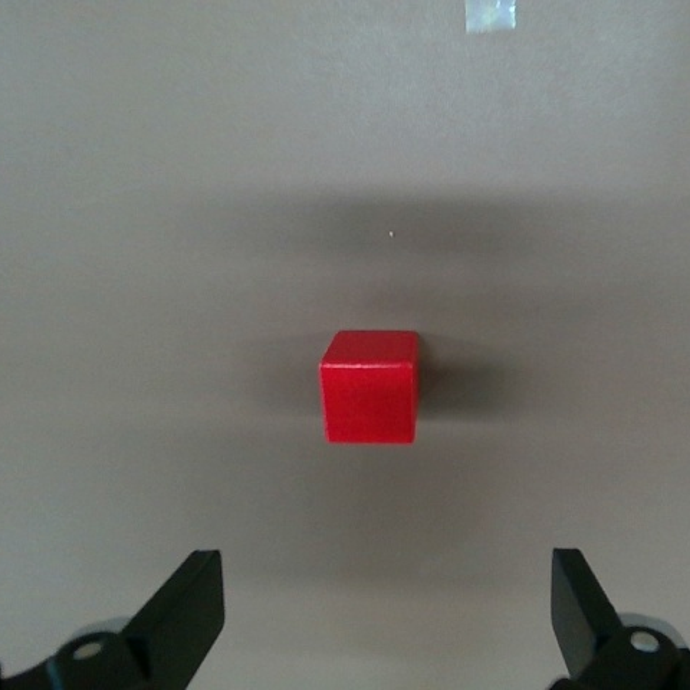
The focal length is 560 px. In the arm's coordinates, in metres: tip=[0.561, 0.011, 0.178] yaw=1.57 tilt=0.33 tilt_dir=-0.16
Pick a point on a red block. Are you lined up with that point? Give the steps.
Red block: pixel (368, 367)
Going straight down, the gripper lands at: (417, 358)
Error right in the image ≈ -0.025 m
Error up in the image ≈ 0.000 m
Image right, in the arm's axes = (cos(yaw), sin(yaw)) = (cos(1.57), sin(1.57)) = (0.001, 1.000)
Image up, in the arm's axes = (-sin(yaw), cos(yaw)) = (-1.000, 0.001)
Move = error right * image right + error up * image up = -0.025 * (0.001, 1.000) + 0.000 * (-1.000, 0.001) = (0.000, -0.025) m
Target = tip + move = (0.561, 0.011) + (0.000, -0.025) = (0.561, -0.014) m
Distance to move = sqrt(0.000^2 + (-0.025)^2) = 0.025 m
Lined up (within 0.02 m)? 0.025 >= 0.02, so no
